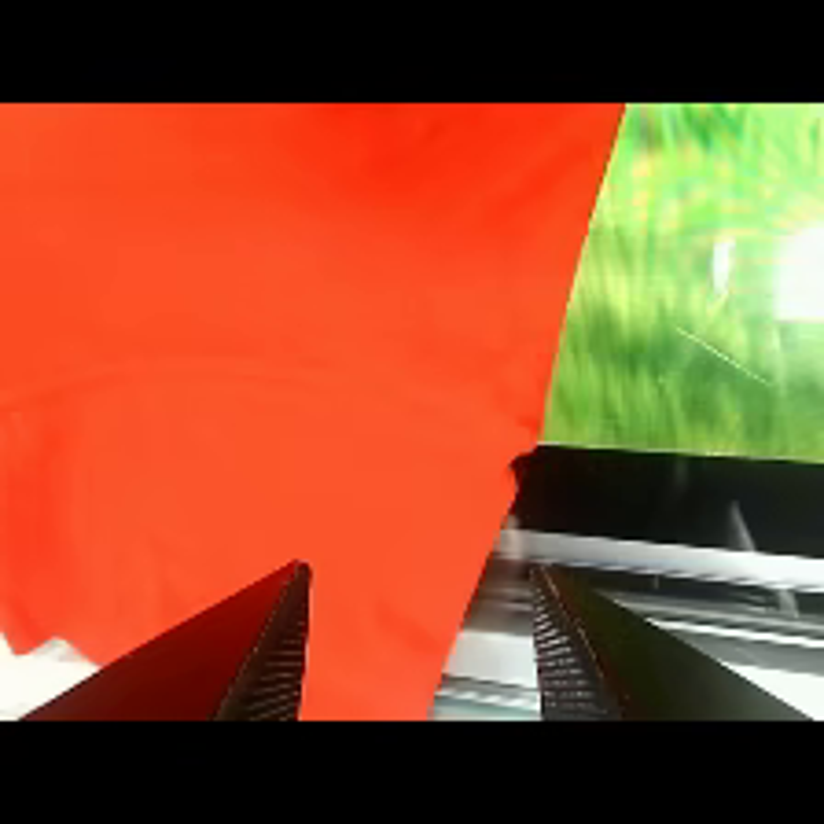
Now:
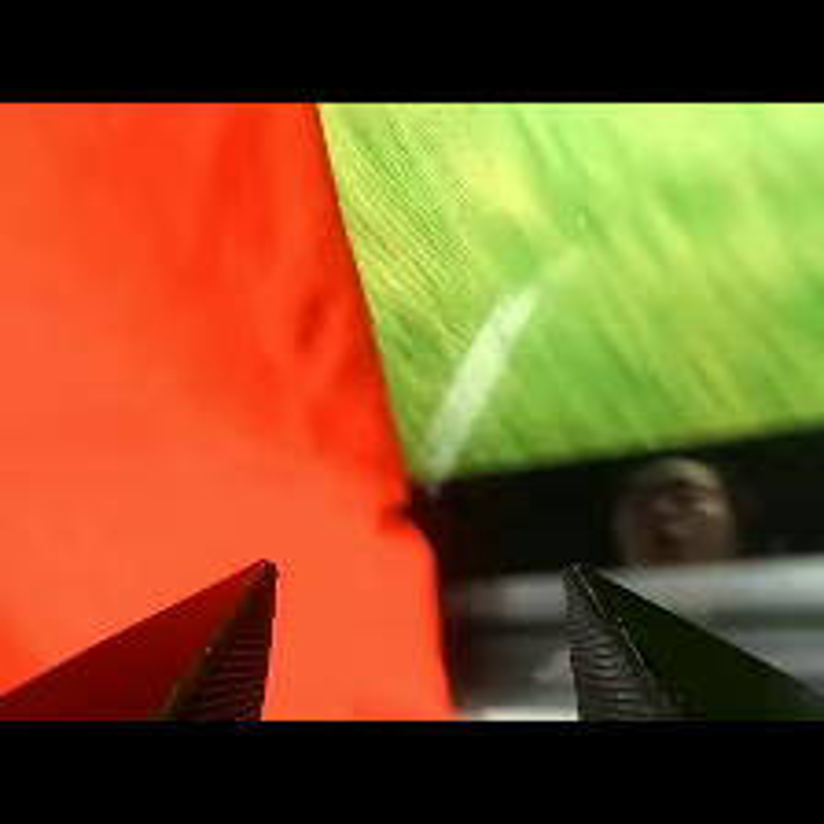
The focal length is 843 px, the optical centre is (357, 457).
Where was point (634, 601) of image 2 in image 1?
on the gripper
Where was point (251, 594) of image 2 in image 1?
on the gripper
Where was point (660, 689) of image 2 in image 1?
on the gripper
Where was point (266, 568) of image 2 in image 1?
on the gripper
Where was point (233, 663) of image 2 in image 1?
on the gripper
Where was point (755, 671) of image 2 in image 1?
on the gripper
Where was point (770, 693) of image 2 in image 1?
on the gripper
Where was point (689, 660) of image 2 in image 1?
on the gripper
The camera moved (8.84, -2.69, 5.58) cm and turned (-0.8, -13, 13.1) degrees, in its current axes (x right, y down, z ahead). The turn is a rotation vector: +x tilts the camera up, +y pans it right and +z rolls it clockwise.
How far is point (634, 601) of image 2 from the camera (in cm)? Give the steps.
In image 1: it moves with the camera, so can't triangulate
Depth by eye ~ 14.3 cm
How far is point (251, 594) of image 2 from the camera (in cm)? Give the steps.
In image 1: it moves with the camera, so can't triangulate
Depth by eye ~ 15.0 cm
